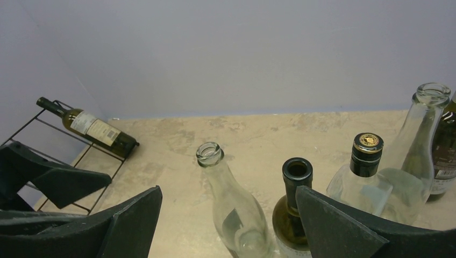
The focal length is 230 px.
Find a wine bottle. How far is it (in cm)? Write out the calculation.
Position in the image: (81, 123)
Edge pixels: (81, 136), (92, 115)
Apparent size = √((92 − 81)² + (136 − 115)²) = 24 px
Physical size ≈ 7.0 cm
Depth = focal length × physical size ÷ apparent size = 230 × 7.0 ÷ 24 = 67.1 cm
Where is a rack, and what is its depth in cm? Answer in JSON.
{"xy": [86, 209], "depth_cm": 62.9}
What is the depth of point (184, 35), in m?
0.650
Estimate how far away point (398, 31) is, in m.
0.519
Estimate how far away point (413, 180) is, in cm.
32.0
